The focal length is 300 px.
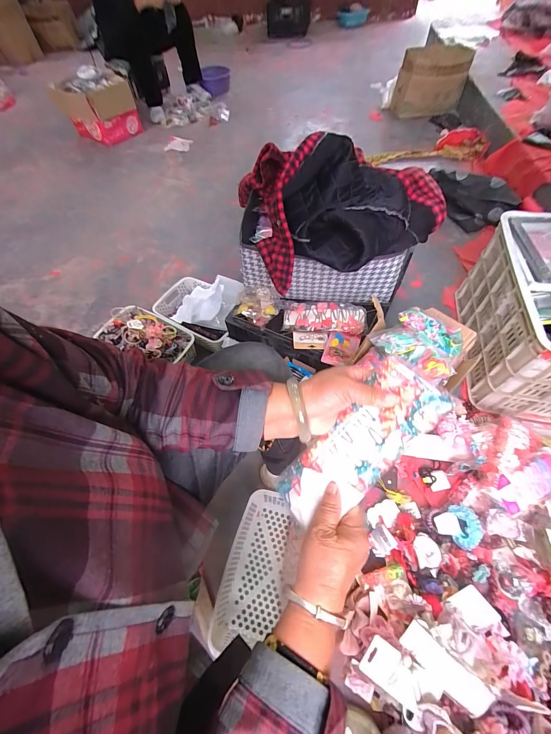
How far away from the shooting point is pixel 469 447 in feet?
2.44

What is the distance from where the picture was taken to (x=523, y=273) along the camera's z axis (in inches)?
28.23

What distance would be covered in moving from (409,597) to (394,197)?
34.30 inches

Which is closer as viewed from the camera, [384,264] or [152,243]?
[384,264]

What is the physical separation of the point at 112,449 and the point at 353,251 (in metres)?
0.59

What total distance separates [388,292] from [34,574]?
0.82m

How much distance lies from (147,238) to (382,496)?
1.55 m

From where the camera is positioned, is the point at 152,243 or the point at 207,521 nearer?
the point at 207,521

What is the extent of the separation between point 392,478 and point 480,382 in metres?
0.38

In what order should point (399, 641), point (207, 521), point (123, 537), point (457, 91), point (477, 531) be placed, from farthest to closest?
point (457, 91) → point (477, 531) → point (399, 641) → point (207, 521) → point (123, 537)

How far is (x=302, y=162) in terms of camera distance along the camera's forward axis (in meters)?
0.59

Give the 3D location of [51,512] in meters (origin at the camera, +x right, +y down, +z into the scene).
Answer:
(-0.135, 0.088, 0.179)

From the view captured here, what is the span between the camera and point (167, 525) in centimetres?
28.4

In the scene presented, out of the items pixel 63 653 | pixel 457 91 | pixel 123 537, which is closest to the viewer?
pixel 63 653

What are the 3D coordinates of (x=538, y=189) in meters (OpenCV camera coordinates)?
(1.027, -0.694, 1.163)

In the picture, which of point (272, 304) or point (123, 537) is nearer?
point (123, 537)

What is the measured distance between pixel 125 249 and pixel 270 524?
1.37 meters

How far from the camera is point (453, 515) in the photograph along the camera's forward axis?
2.261ft

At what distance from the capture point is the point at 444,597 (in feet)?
2.00

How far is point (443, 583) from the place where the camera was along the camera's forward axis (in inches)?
24.90

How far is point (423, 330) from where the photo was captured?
62.3 centimetres

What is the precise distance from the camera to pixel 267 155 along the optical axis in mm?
740

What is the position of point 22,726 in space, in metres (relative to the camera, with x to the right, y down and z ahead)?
(-0.120, 0.171, 0.142)
